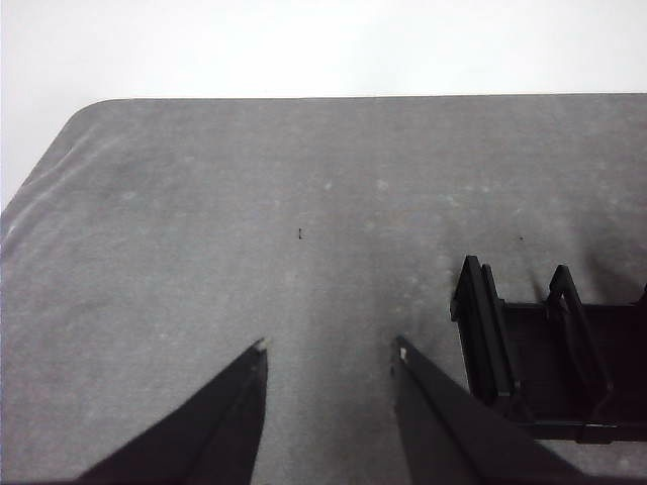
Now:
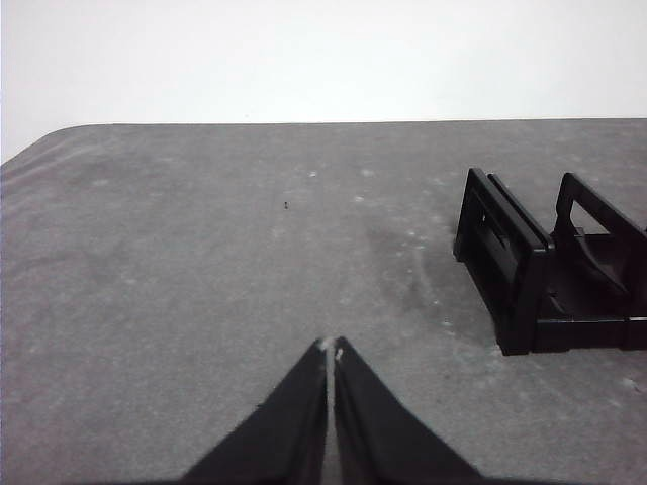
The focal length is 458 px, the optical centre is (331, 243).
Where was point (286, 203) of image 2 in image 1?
[300, 231]
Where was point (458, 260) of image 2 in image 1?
[452, 319]
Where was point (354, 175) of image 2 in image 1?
[368, 189]
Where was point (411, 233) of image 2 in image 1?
[414, 280]
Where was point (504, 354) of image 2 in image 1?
hidden
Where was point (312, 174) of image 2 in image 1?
[328, 185]
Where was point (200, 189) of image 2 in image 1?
[220, 208]
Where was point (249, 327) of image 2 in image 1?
hidden
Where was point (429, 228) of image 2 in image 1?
[432, 274]
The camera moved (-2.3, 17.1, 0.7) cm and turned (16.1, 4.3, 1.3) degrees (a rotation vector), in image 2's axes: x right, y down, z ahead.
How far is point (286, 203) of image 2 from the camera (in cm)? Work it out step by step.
Same point in image 1: (300, 231)
Lens distortion: small
Without the rotation = (300, 231) rotated by (-16.1, -4.3, -1.3) degrees = (265, 364)
Shift in y = 364 − 203 = 161 px
Pixels from centre = 364 − 243 = 121 px
Depth = (focal length × move down − pixels from centre × move ahead) / shift = (458 × 17.1 − 121 × 0.7) / 161 = (7831.8 − 84.7) / 161 = 7747.1 / 161 = 48.1 cm
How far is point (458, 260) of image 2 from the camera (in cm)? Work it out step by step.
Same point in image 1: (452, 319)
Lens distortion: small
Without the rotation = (452, 319) rotated by (-16.1, -4.3, -1.3) degrees = (428, 456)
Shift in y = 456 − 260 = 196 px
Pixels from centre = 456 − 243 = 213 px
Depth = (focal length × move down − pixels from centre × move ahead) / shift = (458 × 17.1 − 213 × 0.7) / 196 = (7831.8 − 149.1) / 196 = 7682.7 / 196 = 39.2 cm
